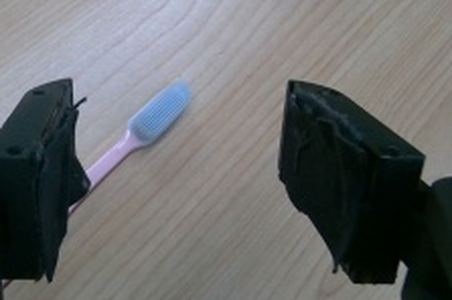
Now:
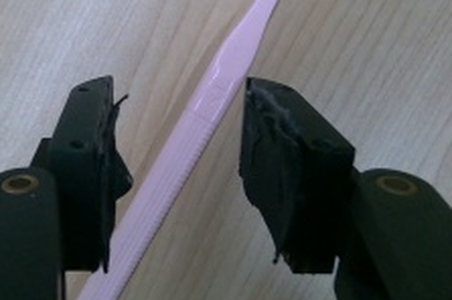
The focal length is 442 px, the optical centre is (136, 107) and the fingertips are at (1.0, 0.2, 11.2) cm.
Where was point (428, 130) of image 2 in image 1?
out of view
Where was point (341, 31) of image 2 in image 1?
[137, 237]
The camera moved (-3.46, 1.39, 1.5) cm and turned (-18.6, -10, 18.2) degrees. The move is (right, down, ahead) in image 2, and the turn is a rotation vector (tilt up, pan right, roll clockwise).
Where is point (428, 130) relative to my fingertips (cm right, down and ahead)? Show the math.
Match in image 1: out of view, so can't triangulate
Estimated depth: about 14.9 cm
Right of the camera: about 10.0 cm
Down from the camera: about 0.8 cm
From the fingertips = (right, down, depth) - fingertips = (10.0, 0.8, 14.9) - (1.0, 0.2, 11.2) = (9.0, 0.6, 3.7) cm
Is that point where the fingertips would close? no
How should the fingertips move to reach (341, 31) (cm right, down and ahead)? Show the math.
Match in image 1: (137, 237)
Lens distortion: small
With the camera's turn undone = (137, 237) rotated by (18.6, 10, -18.2) degrees = (230, 74)
Parallax in x = 230 - 341 = -111 px
Pixels from centre = 230 - 136 = 94 px
Depth = (focal length * move right - pixels from centre * move ahead) / parallax = (442 * (-3.46) - 94 * 1.5) / (-111) = (-1529.32 - 141) / (-111) = -1670.32 / (-111) = 15.0 cm
Right of the camera = (x - centre x) * depth / focal length = (341 - 136) * 15.0 / 442 = 7.0 cm
Down from the camera = (y - centre y) * depth / focal length = (31 - 107) * 15.0 / 442 = -2.6 cm
From the fingertips = (right, down, depth) - fingertips = (7.0, -2.6, 15.0) - (1.0, 0.2, 11.2) = (6.0, -2.8, 3.8) cm
Is that point where the fingertips would close? no
